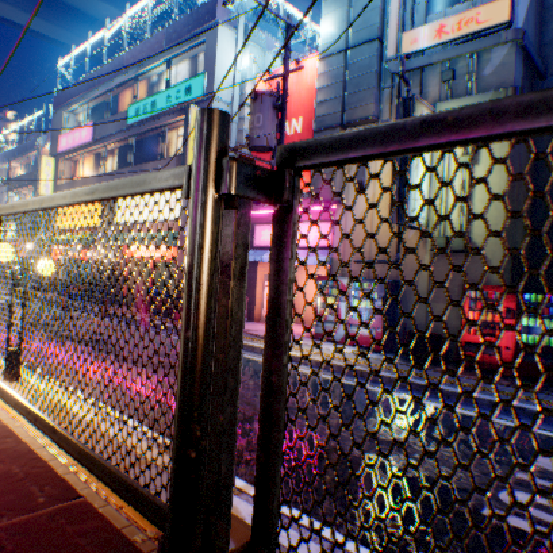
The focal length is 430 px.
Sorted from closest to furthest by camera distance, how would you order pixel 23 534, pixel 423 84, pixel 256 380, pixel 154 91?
pixel 23 534
pixel 256 380
pixel 423 84
pixel 154 91

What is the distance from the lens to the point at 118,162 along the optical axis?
22210 millimetres

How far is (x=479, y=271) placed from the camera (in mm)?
12193

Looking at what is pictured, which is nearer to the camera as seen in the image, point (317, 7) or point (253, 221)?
point (253, 221)

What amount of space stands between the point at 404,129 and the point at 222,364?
0.75m

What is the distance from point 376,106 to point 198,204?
1432 centimetres

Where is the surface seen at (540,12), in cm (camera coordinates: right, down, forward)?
(768, -785, 1373)

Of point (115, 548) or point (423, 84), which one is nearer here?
point (115, 548)

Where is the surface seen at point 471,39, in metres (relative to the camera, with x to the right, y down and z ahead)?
(5.16, -6.44, 12.32)

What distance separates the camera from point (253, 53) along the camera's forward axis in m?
17.4

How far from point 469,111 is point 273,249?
0.51 meters

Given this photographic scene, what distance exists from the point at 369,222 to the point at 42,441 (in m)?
11.7

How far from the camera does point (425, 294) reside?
1304 centimetres

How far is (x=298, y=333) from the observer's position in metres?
15.5

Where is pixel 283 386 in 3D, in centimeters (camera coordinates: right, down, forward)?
(1, 27, 109)

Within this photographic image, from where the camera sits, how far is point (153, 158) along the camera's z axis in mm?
20091

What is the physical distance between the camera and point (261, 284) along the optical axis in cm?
1823

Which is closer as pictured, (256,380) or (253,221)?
(256,380)

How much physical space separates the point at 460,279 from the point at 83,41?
145 feet

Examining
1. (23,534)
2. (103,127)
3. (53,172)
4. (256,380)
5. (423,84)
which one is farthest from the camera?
(53,172)

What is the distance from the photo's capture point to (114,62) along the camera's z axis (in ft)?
71.0

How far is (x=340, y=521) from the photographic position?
4.04 m

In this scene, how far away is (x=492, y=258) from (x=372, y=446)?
7.88 meters
